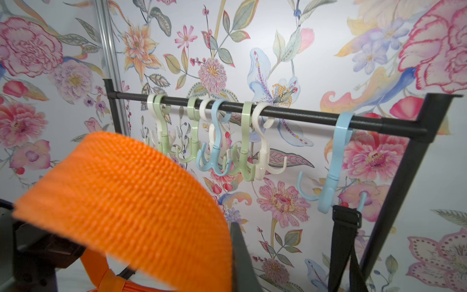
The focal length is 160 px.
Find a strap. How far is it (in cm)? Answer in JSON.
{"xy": [127, 189], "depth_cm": 5.6}
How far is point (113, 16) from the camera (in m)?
0.613
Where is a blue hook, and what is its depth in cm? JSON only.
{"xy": [333, 172], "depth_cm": 23.3}
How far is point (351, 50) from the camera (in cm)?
33.2
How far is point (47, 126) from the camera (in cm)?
54.1
